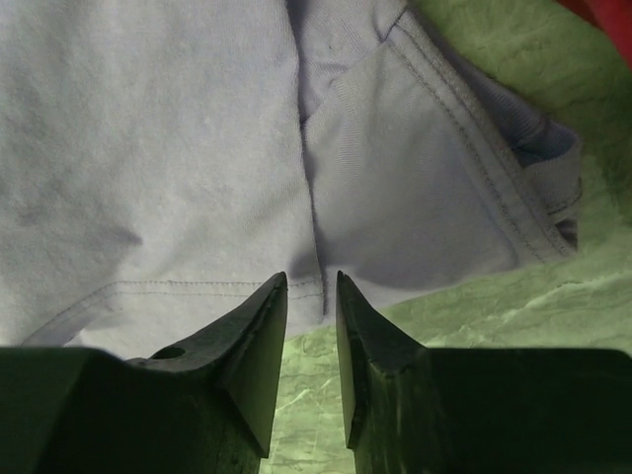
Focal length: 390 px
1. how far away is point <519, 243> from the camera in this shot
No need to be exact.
13 centimetres
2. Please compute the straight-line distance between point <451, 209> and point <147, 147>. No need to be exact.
11 centimetres
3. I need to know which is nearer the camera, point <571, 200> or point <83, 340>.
Point <571, 200>
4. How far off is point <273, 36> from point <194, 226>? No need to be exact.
8 centimetres
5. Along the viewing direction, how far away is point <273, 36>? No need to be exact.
11 centimetres
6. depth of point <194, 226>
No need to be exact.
15 centimetres
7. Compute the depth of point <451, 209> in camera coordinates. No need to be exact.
13 centimetres
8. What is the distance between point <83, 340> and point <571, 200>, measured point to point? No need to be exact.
23 centimetres
